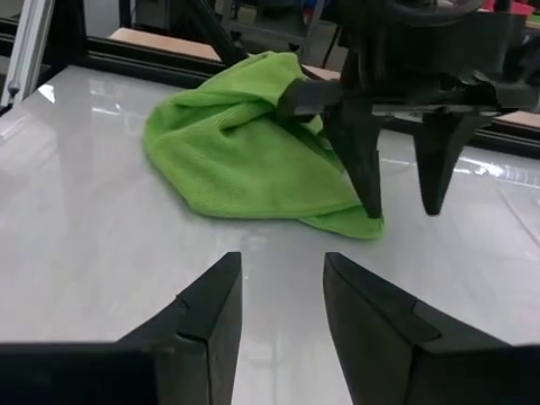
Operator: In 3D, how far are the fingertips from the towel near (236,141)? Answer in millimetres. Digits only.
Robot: 207
